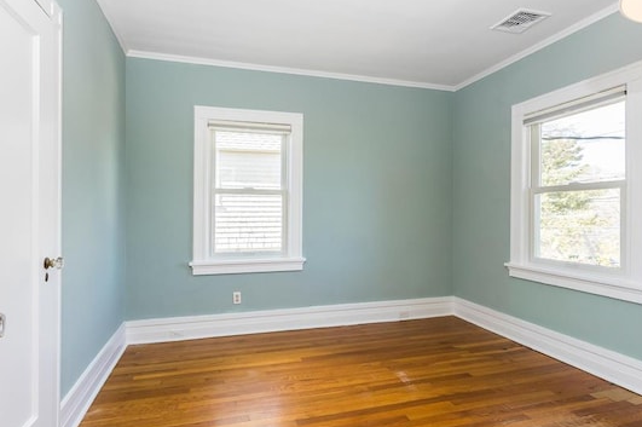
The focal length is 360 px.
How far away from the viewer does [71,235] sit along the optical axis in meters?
1.85

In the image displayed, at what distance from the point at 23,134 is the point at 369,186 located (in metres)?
2.95

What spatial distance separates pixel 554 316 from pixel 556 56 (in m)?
2.06

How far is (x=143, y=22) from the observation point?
264cm

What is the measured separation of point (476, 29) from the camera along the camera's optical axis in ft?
9.21

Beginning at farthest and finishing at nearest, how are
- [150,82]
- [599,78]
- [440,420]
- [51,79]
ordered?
[150,82], [599,78], [440,420], [51,79]

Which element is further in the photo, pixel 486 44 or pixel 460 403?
pixel 486 44

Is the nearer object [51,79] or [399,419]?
[51,79]

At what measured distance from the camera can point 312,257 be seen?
3614 mm

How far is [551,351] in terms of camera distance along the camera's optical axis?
2.95 meters

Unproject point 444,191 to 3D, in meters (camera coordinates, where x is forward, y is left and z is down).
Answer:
(4.08, -1.37, -0.24)

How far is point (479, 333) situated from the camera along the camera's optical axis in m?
3.49

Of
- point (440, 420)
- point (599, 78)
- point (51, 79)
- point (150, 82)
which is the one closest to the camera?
point (51, 79)

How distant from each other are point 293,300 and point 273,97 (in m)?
1.99

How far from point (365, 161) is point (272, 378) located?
227 cm

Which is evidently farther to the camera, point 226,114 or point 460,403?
point 226,114

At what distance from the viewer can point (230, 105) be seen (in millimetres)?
3345

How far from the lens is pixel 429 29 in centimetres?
281

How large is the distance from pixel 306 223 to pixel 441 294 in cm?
176

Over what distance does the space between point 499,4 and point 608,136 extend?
121 centimetres

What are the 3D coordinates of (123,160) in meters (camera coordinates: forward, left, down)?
(3.05, 1.70, -0.46)

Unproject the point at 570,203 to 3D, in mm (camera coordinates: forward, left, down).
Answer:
(2918, -1963, -76)

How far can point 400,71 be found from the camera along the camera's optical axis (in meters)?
3.65
